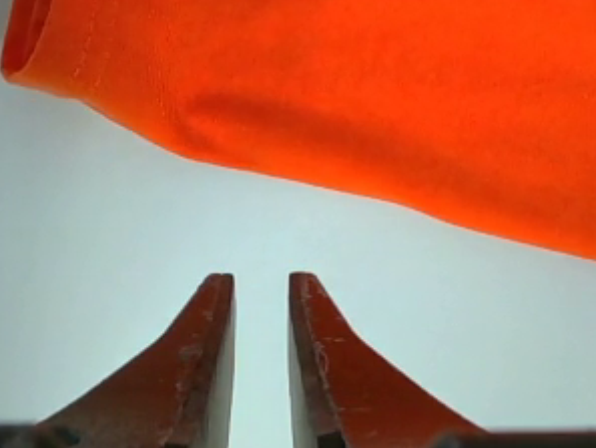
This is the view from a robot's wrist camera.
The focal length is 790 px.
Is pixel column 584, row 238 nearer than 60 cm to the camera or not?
Yep.
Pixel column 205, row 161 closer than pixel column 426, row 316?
Yep.
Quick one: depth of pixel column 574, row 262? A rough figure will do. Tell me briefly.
Somewhere near 26 cm.
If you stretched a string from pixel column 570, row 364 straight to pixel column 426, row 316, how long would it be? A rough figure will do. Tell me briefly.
Straight line: 6 cm.
